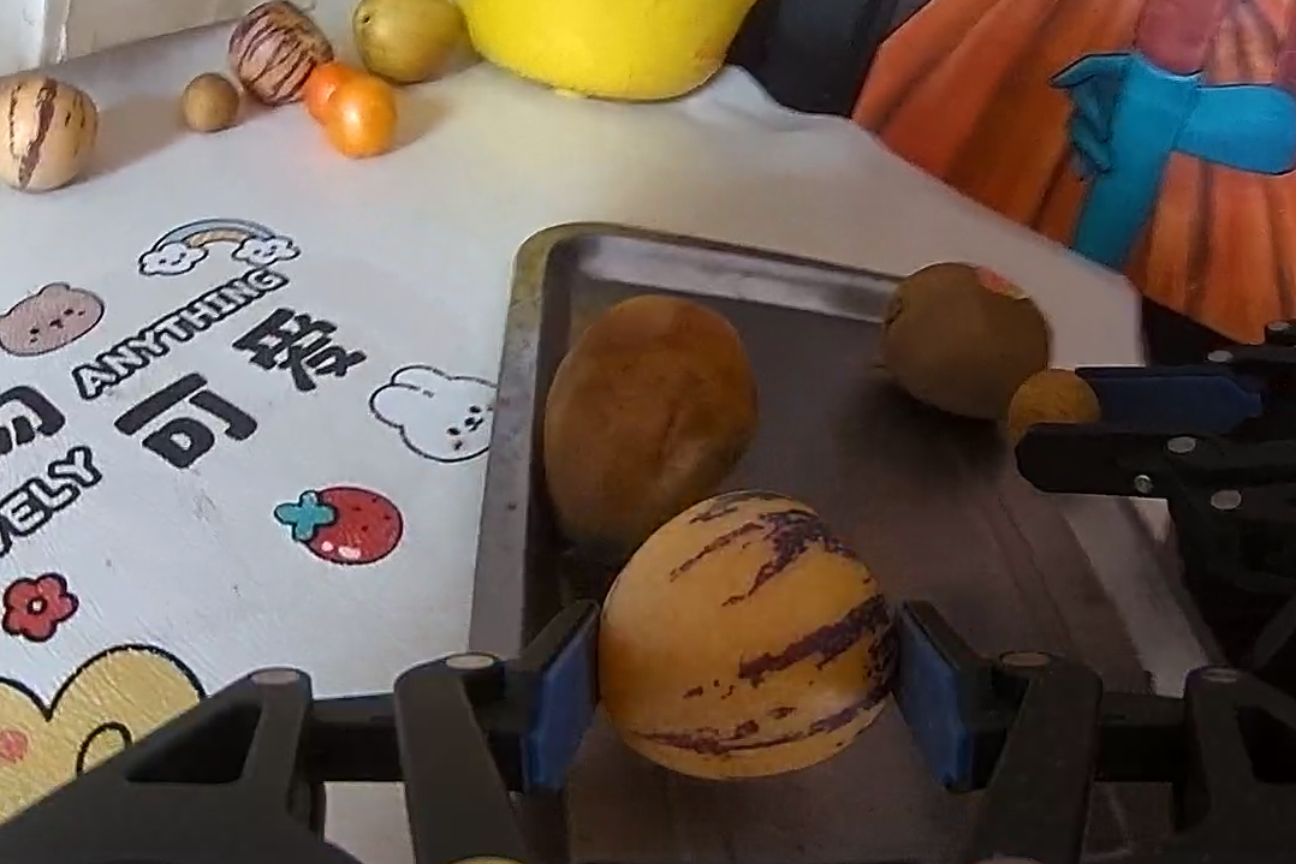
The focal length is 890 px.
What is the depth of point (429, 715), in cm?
8.8
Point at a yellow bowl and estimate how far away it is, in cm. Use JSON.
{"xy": [607, 21], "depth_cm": 42.8}
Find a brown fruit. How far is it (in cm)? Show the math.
Position in the image: (654, 400)
Endpoints: (547, 483), (741, 343)
Apparent size = sqrt((741 - 547)**2 + (483 - 343)**2) = 239 px
Real size ~ 6.0 cm
Distance = focal length * real size / apparent size = 890 * 6.0 / 239 = 22.3 cm
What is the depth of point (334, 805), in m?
0.140
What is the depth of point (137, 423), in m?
0.194
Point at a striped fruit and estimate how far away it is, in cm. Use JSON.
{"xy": [748, 644], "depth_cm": 13.1}
